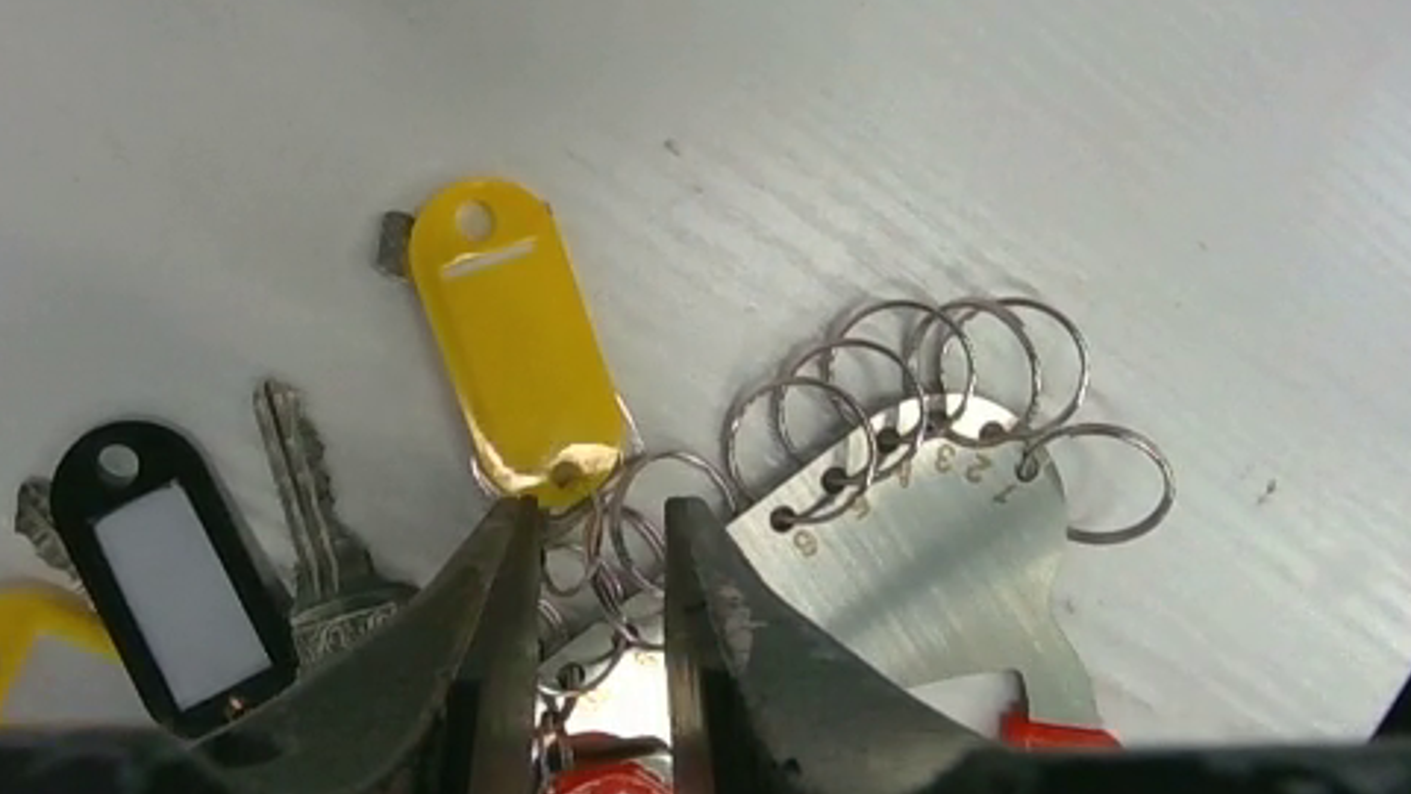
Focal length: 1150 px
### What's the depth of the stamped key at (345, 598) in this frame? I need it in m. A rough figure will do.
It's roughly 0.17 meters from the lens.

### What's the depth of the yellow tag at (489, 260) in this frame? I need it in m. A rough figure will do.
It's roughly 0.16 meters from the lens.

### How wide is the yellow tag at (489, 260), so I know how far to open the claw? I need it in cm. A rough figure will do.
roughly 2 centimeters

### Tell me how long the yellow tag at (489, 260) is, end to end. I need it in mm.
Approximately 49 millimeters.

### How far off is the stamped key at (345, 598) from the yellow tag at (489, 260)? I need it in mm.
Somewhere around 54 millimeters.

